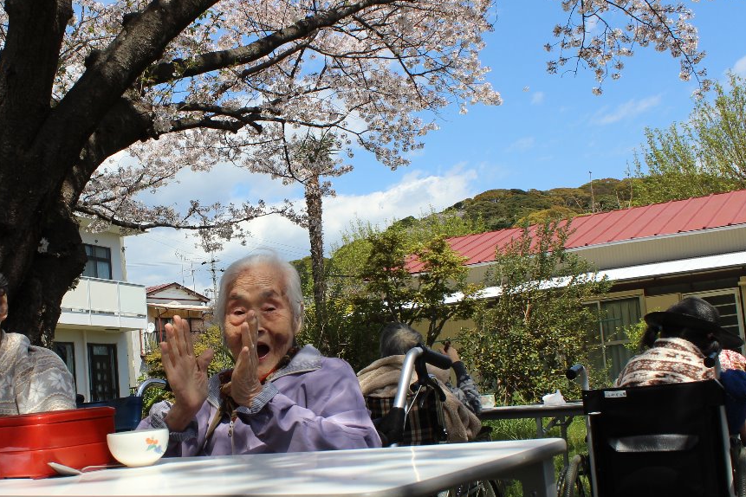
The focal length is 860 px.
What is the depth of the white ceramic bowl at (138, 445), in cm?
191.7
